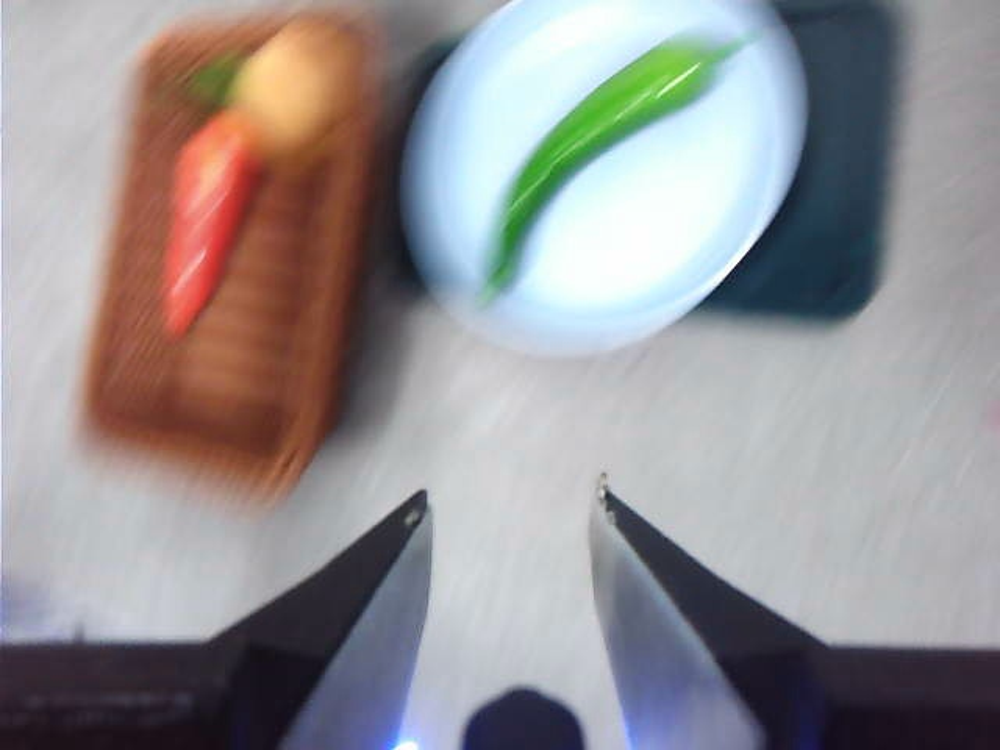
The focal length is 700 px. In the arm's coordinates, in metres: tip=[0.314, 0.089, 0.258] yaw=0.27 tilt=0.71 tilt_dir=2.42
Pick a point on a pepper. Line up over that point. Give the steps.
Pepper: pixel (675, 71)
Going straight down, the gripper lands at: (725, 530)
Offset right in the picture ≈ -0.004 m
Offset up in the picture ≈ 0.211 m
Picture right, in the arm's axes = (cos(yaw), sin(yaw)) = (cos(0.27), sin(0.27)) = (0.964, 0.267)
Picture up, in the arm's axes = (-sin(yaw), cos(yaw)) = (-0.267, 0.964)
Move = offset right * picture right + offset up * picture up = -0.004 * (0.964, 0.267) + 0.211 * (-0.267, 0.964) = (-0.060, 0.202) m
New position = tip + move = (0.314, 0.089) + (-0.060, 0.202) = (0.254, 0.291) m
Length of the move = sqrt((-0.060)^2 + 0.202^2) = 0.211 m
Lined up already (within 0.02 m)? 0.211 >= 0.02, so no
